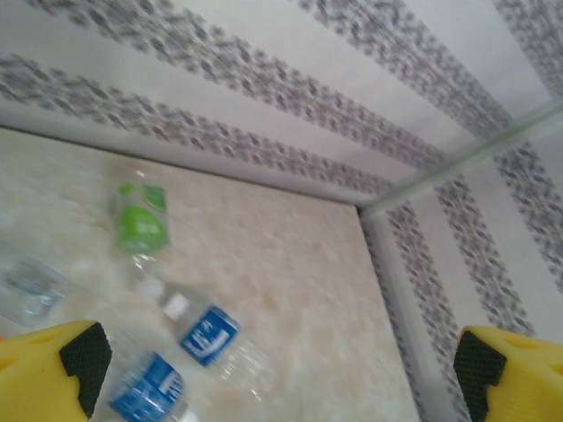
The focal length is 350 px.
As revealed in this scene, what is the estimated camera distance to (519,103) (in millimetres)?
638

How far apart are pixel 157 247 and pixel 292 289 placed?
0.271 metres

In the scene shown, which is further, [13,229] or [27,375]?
[13,229]

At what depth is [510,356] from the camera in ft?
0.240

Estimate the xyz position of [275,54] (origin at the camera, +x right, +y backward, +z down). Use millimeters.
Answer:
(-7, -420, -187)

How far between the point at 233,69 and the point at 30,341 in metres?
0.403

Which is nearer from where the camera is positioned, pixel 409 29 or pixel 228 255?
pixel 409 29

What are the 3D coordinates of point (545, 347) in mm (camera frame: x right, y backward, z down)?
(58, -77, 30)

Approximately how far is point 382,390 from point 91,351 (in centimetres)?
69.8

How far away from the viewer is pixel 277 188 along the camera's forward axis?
2.438ft

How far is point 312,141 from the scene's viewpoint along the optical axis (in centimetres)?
61.2

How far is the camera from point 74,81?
39.0cm

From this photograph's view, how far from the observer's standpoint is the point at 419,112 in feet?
1.963

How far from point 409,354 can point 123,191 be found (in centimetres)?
71.5

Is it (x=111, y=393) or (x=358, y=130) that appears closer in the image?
(x=111, y=393)

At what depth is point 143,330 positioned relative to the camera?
0.422 metres

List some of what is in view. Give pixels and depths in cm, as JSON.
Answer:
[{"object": "green-label bottle", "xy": [140, 223], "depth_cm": 41.6}]

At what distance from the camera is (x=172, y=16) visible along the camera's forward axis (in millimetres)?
348
